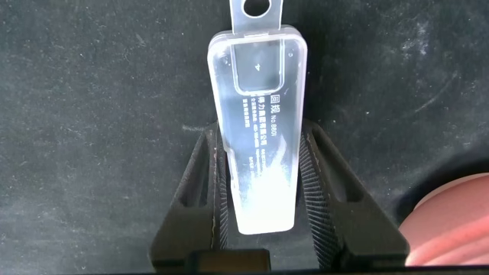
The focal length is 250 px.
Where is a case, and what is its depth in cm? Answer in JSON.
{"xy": [258, 137], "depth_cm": 10.7}
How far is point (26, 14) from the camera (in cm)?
8.4
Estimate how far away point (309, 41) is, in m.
0.093
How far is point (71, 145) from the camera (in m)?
0.122
